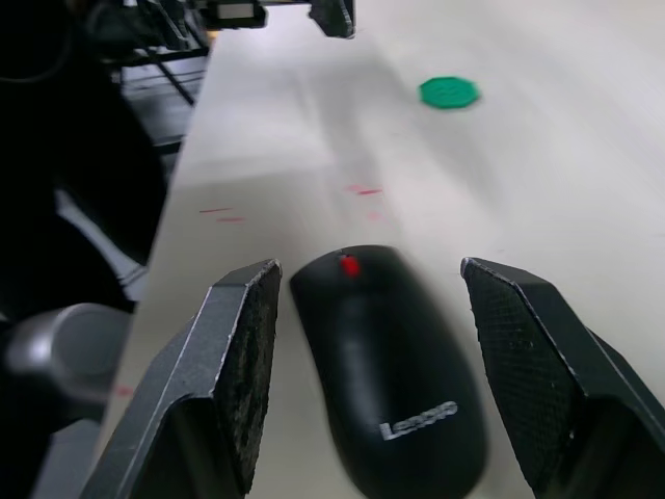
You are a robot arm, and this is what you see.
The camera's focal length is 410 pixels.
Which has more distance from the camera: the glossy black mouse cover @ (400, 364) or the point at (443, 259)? The point at (443, 259)
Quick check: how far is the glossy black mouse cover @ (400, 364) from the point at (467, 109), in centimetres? 22.5cm
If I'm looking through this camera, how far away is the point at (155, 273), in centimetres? 22.7cm
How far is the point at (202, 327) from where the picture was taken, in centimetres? 6.6cm
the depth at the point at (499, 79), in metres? 0.331m
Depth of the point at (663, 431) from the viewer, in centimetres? 5.4cm
